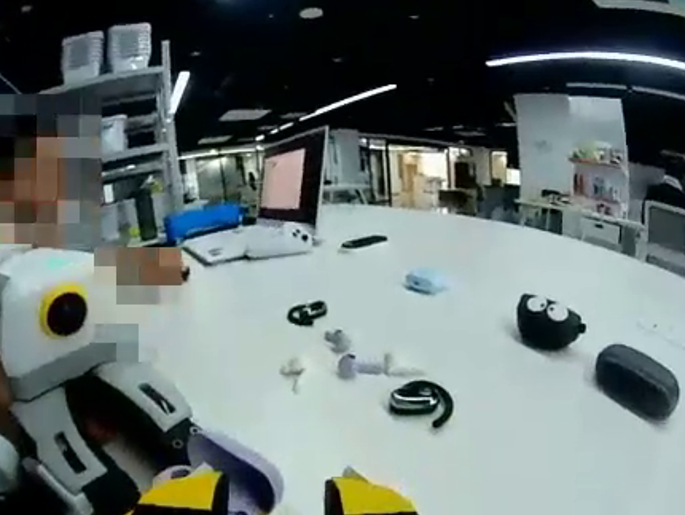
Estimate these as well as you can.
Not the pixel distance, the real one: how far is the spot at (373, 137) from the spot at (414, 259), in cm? Approximately 579.5 cm.
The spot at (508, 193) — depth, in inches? 181.8 in or so.
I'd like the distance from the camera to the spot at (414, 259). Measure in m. 0.586 m, roughly.
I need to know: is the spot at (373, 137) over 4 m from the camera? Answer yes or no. yes
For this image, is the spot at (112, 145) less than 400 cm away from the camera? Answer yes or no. yes
